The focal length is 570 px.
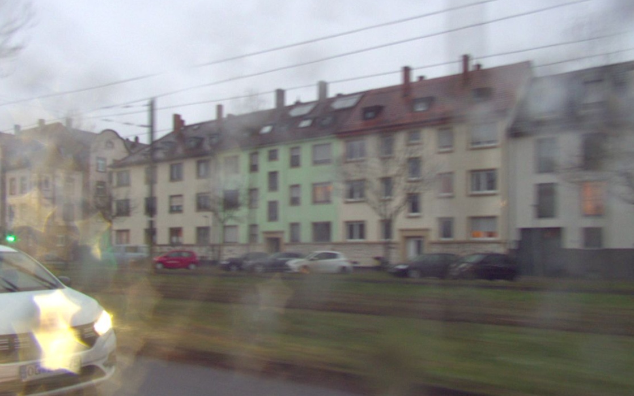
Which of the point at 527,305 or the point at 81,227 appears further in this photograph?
the point at 81,227

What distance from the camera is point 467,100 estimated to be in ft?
21.6

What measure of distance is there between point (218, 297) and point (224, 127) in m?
45.5

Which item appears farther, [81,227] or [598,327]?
[81,227]

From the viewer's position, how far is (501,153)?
3825 centimetres

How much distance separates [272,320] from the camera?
9157 millimetres

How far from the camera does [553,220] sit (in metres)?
36.0

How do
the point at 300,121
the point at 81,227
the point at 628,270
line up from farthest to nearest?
the point at 81,227 > the point at 300,121 > the point at 628,270

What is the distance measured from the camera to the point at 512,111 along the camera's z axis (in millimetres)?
38776

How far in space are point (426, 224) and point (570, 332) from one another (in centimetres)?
3284

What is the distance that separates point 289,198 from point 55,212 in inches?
1546

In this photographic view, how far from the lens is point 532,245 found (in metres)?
36.8

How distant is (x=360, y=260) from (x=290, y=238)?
7029mm

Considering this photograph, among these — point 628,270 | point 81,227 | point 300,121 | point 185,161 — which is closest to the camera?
point 628,270

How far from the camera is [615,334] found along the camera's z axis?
7.98 metres

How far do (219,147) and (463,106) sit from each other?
156 feet

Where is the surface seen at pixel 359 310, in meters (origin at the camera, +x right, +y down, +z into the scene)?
(0.82, 2.16, 11.02)

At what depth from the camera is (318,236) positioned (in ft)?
160

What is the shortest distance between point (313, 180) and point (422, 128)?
1003 cm

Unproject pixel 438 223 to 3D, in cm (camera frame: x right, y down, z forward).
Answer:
(851, 176, 4028)

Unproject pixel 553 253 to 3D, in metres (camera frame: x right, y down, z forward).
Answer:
(14.83, 3.40, 36.02)

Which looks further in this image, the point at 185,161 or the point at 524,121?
the point at 185,161

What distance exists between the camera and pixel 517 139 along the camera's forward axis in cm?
3770
